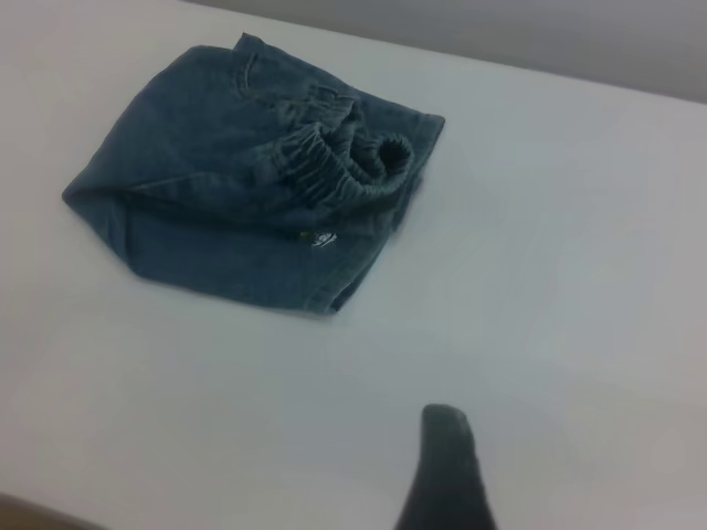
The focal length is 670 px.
* **distance camera to the pants at 221,188 (inches):** 21.3
* **pixel 268,336 camera distance (inches):** 20.2
* **pixel 540,335 camera range (inches):** 20.6
* **nearest pick (pixel 27,256, pixel 611,170):** pixel 27,256
* **pixel 565,183 depth from viewpoint (inches):** 24.5
* **measured depth of pixel 572,159 (inches):** 25.4
* **Euclidean distance pixel 551,260 to the pants at 221,188 (inches):** 11.1
